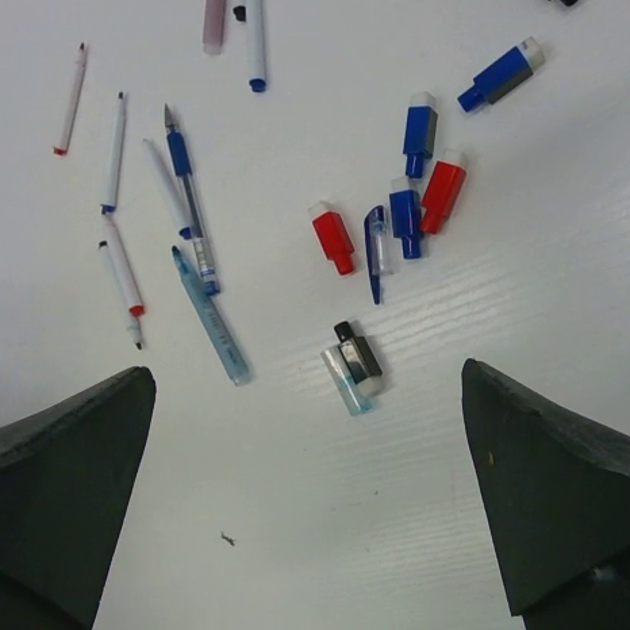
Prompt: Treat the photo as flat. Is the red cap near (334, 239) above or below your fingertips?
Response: The red cap near (334, 239) appears above the fingertips in the photo.

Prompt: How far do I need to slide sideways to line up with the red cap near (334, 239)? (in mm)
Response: Roughly 11 millimeters right for the red cap near (334, 239).

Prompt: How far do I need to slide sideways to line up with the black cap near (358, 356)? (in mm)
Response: Roughly 23 millimeters right for the black cap near (358, 356).

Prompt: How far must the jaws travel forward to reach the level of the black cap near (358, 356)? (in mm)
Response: Approximately 78 millimeters.

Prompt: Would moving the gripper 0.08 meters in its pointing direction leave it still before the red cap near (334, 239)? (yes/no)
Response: yes

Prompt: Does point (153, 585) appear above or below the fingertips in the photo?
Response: In the photo, point (153, 585) is below the fingertips.

